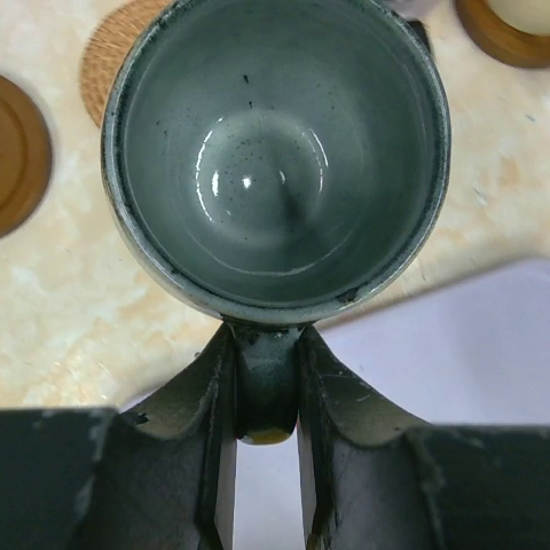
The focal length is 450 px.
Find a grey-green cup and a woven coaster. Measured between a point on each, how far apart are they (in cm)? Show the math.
Grey-green cup: pixel (275, 132), depth ≈ 12.4 cm
Woven coaster: pixel (115, 34), depth ≈ 27.2 cm
Difference across the image ≈ 14.4 cm
Depth difference = 27.2 - 12.4 = 14.8 cm
Total distance = √(difference across the image² + depth difference²) = √(14.4² + 14.8²) = 20.6 cm
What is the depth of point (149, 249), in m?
0.095
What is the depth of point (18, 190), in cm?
26.5
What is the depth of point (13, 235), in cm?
27.4
